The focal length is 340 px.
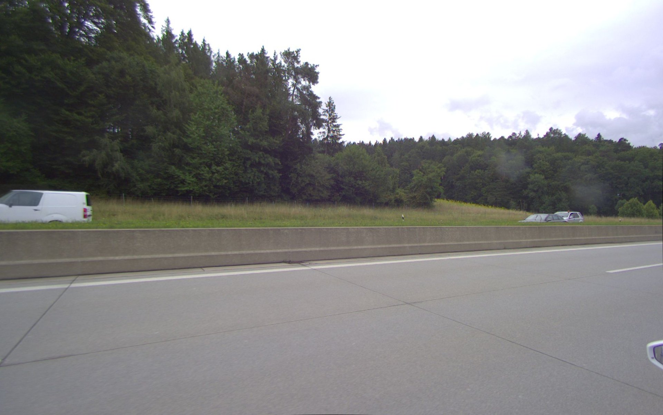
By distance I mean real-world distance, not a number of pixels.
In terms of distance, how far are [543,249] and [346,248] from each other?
849 centimetres

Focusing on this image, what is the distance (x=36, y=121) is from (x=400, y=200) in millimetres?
45221

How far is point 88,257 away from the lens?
7.59 metres

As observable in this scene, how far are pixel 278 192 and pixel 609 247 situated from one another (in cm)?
3678

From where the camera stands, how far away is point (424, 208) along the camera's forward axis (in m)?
55.5

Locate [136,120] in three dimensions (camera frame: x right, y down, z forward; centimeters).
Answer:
(-2041, -885, 3510)

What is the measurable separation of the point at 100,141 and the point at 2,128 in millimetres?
6712

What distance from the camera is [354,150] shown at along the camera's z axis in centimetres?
4914

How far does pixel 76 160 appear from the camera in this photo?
32.0 meters

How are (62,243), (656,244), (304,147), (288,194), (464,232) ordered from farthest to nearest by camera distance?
(304,147), (288,194), (656,244), (464,232), (62,243)

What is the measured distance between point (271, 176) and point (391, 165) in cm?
1867

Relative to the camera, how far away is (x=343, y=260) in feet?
31.9

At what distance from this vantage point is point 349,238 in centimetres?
1110

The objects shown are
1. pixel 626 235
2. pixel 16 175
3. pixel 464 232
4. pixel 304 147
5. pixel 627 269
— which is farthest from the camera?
pixel 304 147

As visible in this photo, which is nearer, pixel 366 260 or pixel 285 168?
pixel 366 260

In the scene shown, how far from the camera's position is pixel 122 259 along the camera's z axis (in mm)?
7899

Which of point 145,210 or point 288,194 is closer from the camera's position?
point 145,210

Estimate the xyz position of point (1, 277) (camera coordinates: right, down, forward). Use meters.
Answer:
(-6.71, 1.30, 6.85)

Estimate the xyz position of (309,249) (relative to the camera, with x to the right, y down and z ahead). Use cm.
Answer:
(-74, 114, 1029)

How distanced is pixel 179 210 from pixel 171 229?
21972 millimetres

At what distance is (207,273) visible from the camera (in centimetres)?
759

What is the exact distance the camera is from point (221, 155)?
1501 inches

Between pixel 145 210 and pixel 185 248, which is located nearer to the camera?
pixel 185 248
